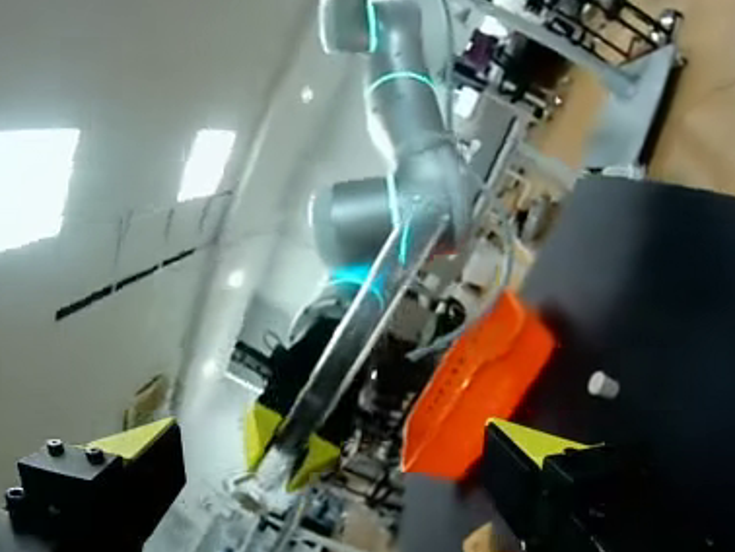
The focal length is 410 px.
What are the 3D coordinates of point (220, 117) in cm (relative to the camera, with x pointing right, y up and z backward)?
(-114.9, 127.0, -297.3)

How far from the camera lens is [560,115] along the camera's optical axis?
3374 millimetres

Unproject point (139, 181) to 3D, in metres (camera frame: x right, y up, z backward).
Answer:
(-1.480, 0.623, -2.355)

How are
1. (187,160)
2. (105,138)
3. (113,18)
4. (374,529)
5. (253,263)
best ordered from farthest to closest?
(253,263)
(374,529)
(187,160)
(105,138)
(113,18)

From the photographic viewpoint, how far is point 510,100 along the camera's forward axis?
4.28 metres

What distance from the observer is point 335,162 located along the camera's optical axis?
5142 millimetres

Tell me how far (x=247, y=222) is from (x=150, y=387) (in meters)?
2.10

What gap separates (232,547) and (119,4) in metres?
5.09

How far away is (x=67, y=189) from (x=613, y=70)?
10.118ft

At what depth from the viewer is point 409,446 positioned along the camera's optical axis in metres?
0.63

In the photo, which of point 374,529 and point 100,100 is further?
point 374,529

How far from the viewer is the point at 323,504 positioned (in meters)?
4.37

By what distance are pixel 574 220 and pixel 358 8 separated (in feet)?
1.54

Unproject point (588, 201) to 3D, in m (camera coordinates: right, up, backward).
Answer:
(0.356, 0.118, -0.589)

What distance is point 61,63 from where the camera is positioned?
129.0cm

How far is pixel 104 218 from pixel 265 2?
204.1cm

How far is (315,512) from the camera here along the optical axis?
173.26 inches

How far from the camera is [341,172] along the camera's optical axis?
16.972 ft

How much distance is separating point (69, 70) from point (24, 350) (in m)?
1.60

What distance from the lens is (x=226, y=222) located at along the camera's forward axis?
3969 mm

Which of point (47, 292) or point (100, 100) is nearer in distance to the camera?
point (100, 100)

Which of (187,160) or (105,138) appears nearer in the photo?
(105,138)

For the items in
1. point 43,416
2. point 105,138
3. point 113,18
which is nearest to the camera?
point 113,18
